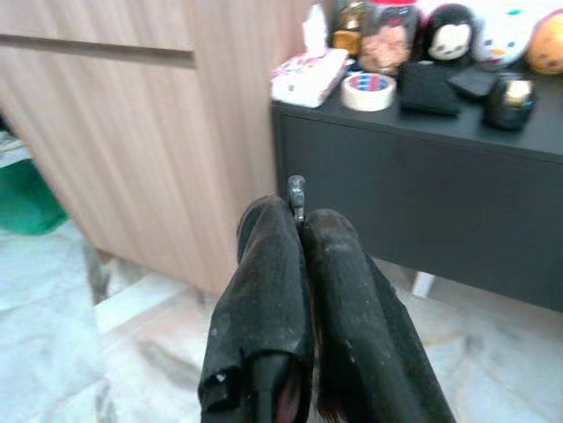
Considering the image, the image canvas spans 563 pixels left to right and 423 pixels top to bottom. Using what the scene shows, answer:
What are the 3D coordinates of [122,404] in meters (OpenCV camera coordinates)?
(-0.367, 0.466, 0.840)

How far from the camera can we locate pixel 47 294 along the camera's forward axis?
1084 mm

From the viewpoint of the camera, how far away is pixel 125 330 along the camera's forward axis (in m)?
0.980

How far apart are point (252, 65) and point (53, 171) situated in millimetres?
608

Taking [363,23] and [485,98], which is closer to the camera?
[485,98]

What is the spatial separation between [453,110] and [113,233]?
0.867m

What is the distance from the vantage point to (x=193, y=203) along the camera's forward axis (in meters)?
0.710

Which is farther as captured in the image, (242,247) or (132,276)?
(132,276)

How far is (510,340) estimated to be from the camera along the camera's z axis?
90.1cm

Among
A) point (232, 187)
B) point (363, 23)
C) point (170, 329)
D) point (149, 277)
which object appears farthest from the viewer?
point (149, 277)

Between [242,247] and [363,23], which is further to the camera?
[363,23]

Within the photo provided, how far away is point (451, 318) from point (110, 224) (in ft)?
3.104

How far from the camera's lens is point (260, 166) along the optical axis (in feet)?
2.370

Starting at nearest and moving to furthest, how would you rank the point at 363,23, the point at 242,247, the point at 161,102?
1. the point at 242,247
2. the point at 161,102
3. the point at 363,23

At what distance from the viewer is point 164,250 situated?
90.5 centimetres

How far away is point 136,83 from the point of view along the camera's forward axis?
55.9 centimetres

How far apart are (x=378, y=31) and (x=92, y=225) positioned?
0.873 meters

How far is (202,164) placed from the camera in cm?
61.7

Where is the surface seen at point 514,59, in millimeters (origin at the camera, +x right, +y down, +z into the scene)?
(492, -306, 735)

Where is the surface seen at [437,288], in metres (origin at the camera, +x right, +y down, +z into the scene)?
(0.462, 0.237, 1.026)

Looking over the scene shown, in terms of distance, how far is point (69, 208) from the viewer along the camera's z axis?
0.985 m

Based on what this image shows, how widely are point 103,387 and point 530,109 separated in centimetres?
106.8

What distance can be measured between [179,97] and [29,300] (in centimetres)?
91.7
